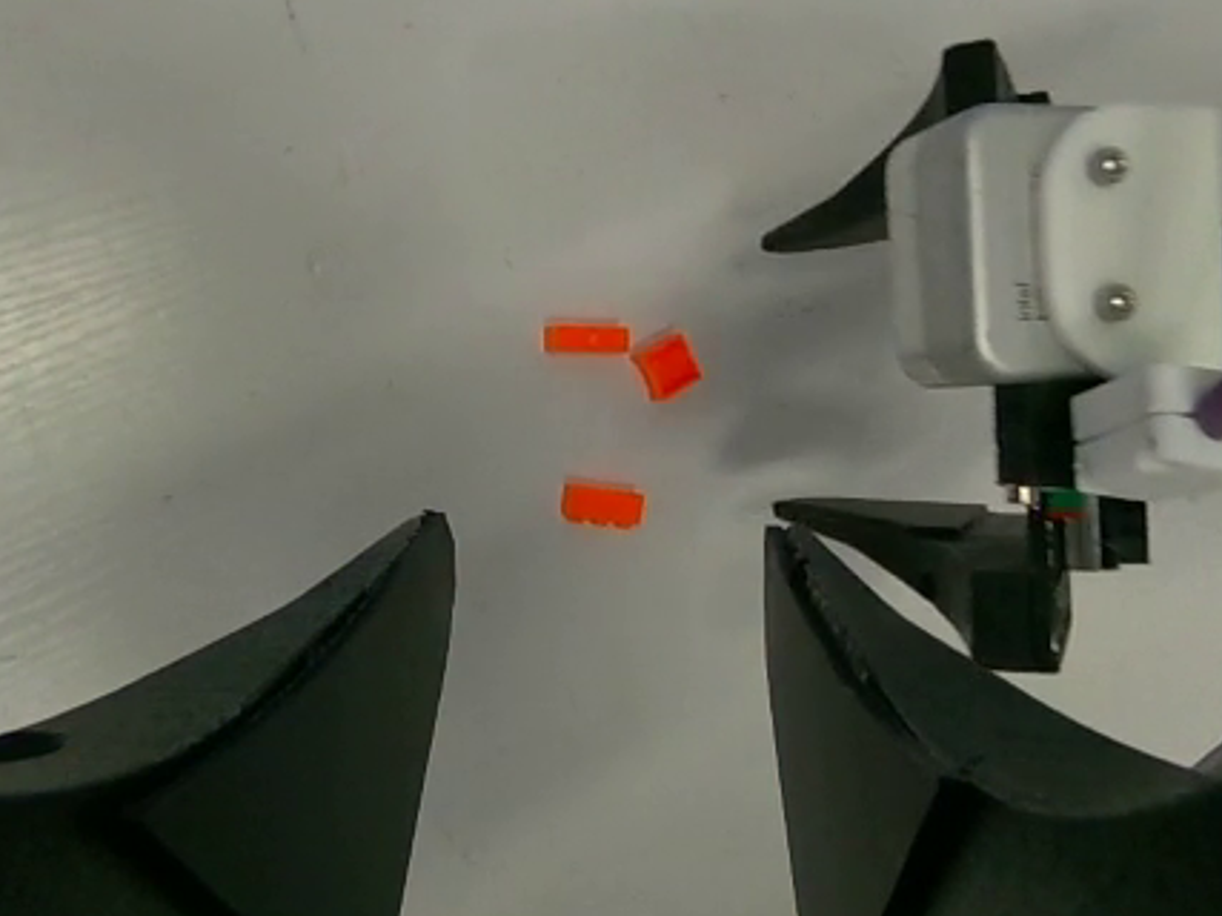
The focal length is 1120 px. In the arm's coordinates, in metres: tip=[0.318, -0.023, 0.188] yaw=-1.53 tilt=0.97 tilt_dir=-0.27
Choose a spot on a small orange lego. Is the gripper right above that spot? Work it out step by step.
Small orange lego: at (590, 502)
Spot straight below the gripper: (369, 486)
Error right in the picture ≈ 0.066 m
Error up in the picture ≈ -0.006 m
Picture right, in the arm's axes = (cos(yaw), sin(yaw)) = (cos(-1.53), sin(-1.53)) = (0.041, -0.999)
Picture up, in the arm's axes = (-sin(yaw), cos(yaw)) = (0.999, 0.041)
Move = error right × picture right + error up × picture up = 0.066 × (0.041, -0.999) + (-0.006) × (0.999, 0.041) = (-0.003, -0.066) m
Target = tip + move = (0.318, -0.023) + (-0.003, -0.066) = (0.315, -0.089) m
Distance to move = √((-0.003)² + (-0.066)²) = 0.066 m
Lined up (within 0.02 m)? 0.066 ≥ 0.02, so no
